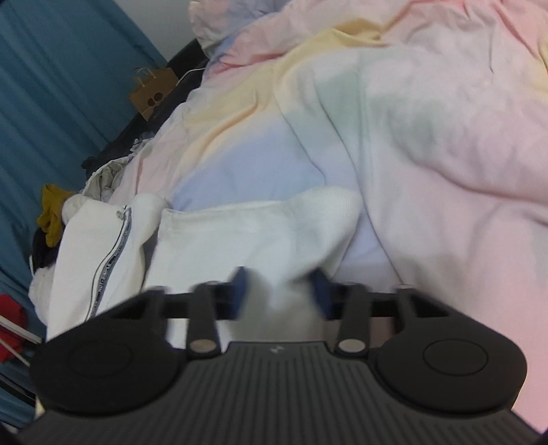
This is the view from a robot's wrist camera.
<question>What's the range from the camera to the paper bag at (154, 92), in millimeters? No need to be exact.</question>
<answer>1189</answer>
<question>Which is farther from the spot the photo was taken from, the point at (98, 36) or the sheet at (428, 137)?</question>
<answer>point at (98, 36)</answer>
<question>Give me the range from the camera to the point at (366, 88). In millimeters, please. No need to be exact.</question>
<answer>221</answer>
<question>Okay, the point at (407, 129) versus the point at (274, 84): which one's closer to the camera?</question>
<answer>point at (407, 129)</answer>
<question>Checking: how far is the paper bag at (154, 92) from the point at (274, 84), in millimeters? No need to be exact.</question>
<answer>1221</answer>
